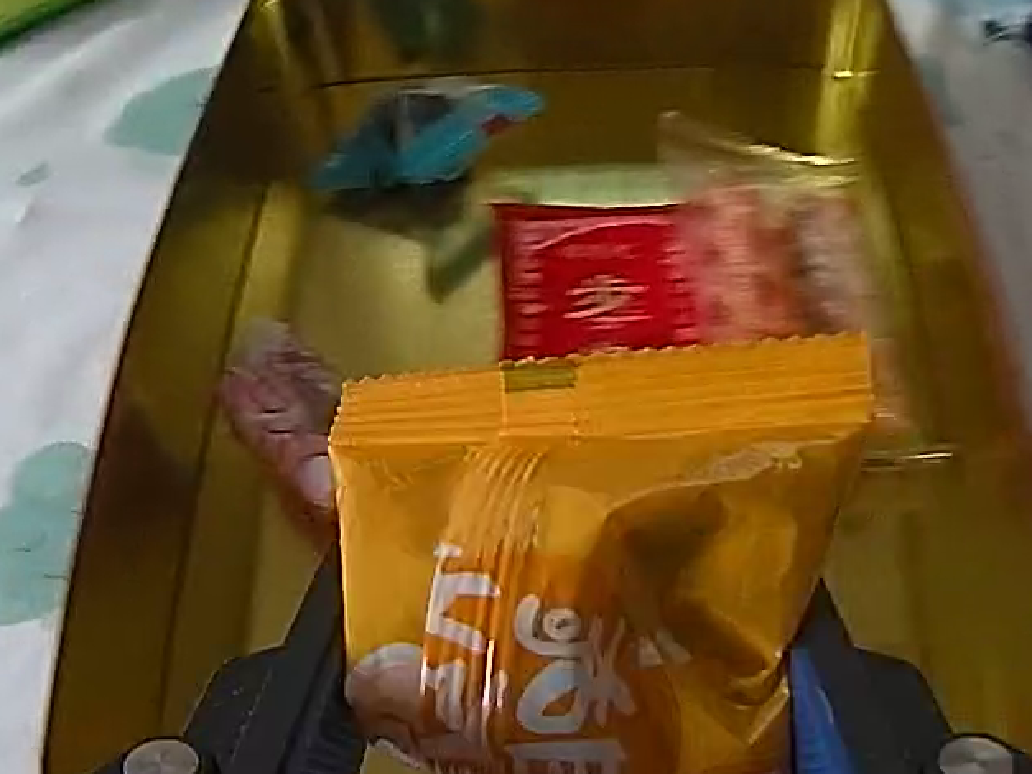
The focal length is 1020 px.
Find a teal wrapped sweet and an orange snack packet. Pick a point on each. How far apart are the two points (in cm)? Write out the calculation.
Teal wrapped sweet: at (423, 132), depth ≈ 26.2 cm
Orange snack packet: at (604, 580), depth ≈ 9.1 cm
Difference across the image ≈ 8.4 cm
Depth difference = 26.2 − 9.1 = 17.1 cm
Total distance = √(difference across the image² + depth difference²) = √(8.4² + 17.1²) = 19.1 cm
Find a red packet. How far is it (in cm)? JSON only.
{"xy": [604, 280], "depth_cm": 24.5}
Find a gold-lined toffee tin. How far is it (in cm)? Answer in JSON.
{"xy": [185, 247], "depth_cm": 22.3}
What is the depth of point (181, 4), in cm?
35.5
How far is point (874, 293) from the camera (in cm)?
23.2
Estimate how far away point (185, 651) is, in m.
0.20
